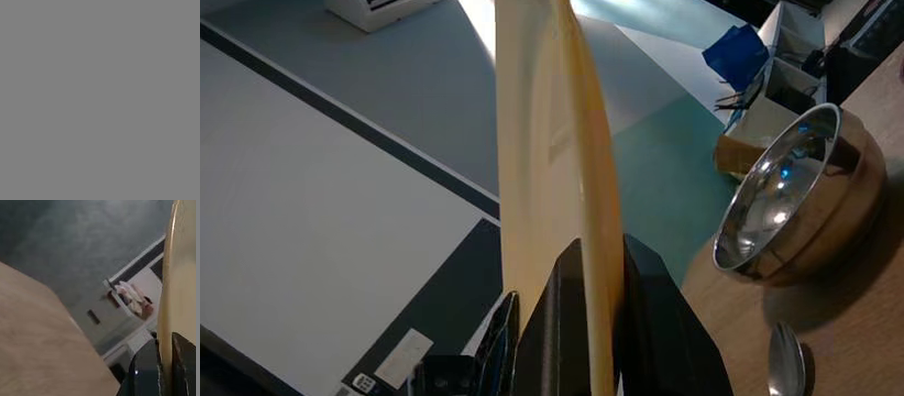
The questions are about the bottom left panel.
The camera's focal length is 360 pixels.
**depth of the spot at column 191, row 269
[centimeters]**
18.1 centimeters.

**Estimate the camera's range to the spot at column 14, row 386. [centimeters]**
49.4 centimeters.

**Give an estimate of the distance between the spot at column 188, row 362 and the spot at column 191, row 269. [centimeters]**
10.2 centimeters.

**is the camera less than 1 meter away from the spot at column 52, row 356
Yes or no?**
Yes.

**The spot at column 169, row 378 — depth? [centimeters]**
9.0 centimeters.

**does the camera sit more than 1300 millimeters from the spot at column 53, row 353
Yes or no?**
No.

